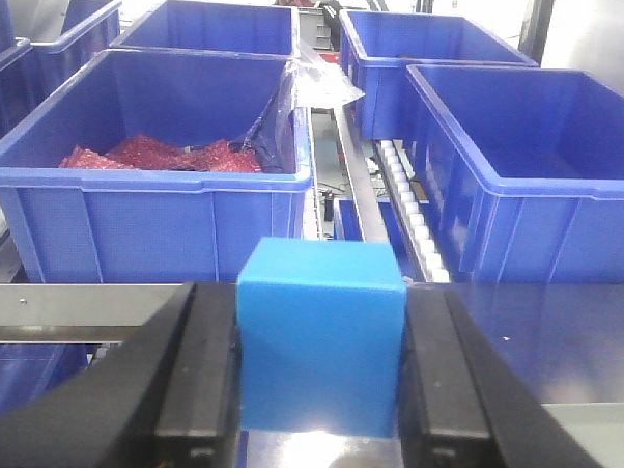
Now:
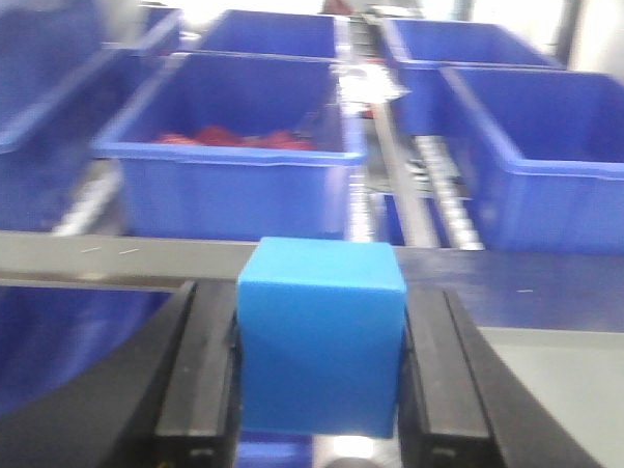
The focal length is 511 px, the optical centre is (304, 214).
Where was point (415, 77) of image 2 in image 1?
[375, 76]
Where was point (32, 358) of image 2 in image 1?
out of view
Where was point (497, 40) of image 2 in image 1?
[463, 35]
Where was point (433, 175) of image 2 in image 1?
[396, 189]
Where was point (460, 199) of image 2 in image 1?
[426, 215]
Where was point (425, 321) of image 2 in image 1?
moved
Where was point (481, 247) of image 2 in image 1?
[451, 278]
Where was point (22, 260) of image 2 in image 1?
out of view
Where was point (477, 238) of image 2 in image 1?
[448, 264]
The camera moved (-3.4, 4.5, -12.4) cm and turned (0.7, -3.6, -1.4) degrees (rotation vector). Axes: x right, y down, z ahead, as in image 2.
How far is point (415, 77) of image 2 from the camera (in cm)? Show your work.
In image 1: (375, 76)
Lens distortion: small
Corrected for the turn = (375, 76) rotated by (-0.7, 3.6, 1.4) degrees = (411, 83)
Shift in y = 83 − 77 = 6 px, too small to triangulate
Estimated depth ≈ 107.5 cm
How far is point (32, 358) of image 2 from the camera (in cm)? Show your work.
In image 1: out of view, so can't triangulate
Estimated depth ≈ 119.9 cm
